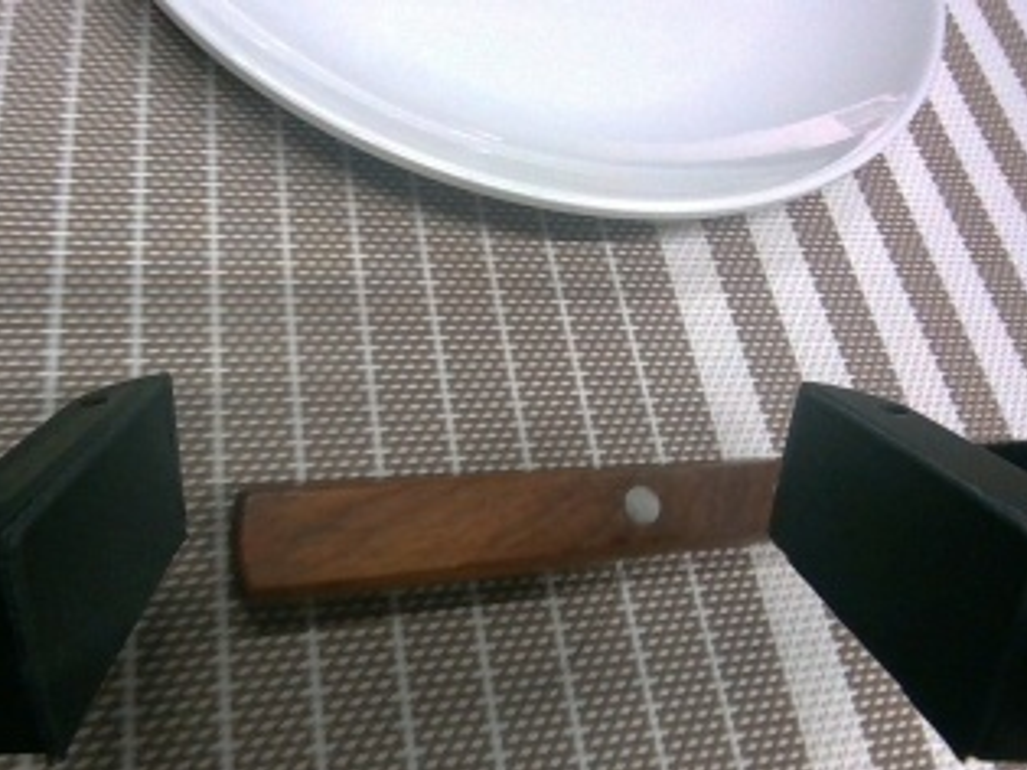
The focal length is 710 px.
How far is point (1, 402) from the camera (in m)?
0.110
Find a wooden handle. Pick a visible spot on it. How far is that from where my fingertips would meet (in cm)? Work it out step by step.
Where the fingertips would meet: at (474, 439), depth ~ 11.4 cm
Wooden handle: at (334, 539), depth ~ 10.0 cm
Forward = object depth - fingertip depth = 10.0 - 11.4 = -1.4 cm
Right of the fingertips ~ -2.1 cm
Down from the fingertips ~ 1.3 cm
Distance = sqrt(forward**2 + right**2 + down**2) = sqrt((-1.4)**2 + (-2.1)**2 + 1.3**2) = 2.8 cm
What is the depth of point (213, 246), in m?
0.127
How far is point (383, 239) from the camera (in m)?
0.135
